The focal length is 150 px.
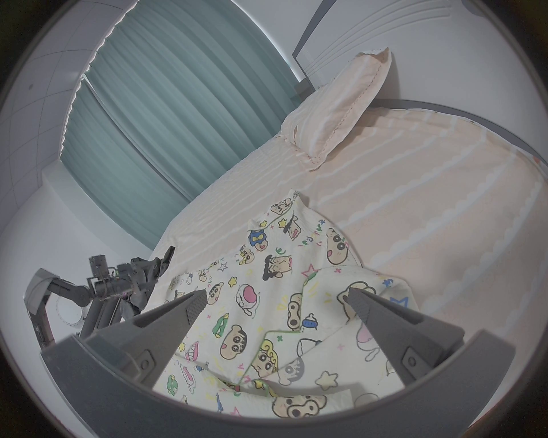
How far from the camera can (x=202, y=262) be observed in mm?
404

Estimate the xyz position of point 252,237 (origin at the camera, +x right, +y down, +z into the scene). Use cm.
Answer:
(-4.6, 3.7, 30.9)

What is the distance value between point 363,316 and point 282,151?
671 mm

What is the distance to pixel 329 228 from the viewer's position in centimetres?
21.0

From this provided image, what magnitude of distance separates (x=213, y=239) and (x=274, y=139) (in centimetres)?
80.6

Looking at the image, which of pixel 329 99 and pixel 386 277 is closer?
pixel 386 277

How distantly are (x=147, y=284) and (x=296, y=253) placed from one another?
0.762 meters

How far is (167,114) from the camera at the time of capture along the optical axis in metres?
1.087

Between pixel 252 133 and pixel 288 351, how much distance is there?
1.587 meters

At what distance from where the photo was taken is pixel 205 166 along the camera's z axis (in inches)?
58.57

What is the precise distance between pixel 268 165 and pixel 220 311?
55.9cm

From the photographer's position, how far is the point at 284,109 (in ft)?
4.137

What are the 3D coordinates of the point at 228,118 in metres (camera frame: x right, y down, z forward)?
(-0.436, -0.974, 1.221)

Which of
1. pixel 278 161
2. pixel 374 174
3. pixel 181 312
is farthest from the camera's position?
pixel 278 161

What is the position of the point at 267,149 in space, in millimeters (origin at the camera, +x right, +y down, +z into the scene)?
(-41, -437, 863)

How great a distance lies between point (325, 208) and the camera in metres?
0.262

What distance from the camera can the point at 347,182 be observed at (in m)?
0.271

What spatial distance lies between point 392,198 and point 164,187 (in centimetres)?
209.1

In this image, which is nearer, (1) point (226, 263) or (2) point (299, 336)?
(2) point (299, 336)

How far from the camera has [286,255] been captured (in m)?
0.244

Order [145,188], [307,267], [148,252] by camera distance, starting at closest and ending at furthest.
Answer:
[307,267], [145,188], [148,252]

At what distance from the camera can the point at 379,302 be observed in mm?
60

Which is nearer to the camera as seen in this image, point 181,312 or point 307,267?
point 181,312
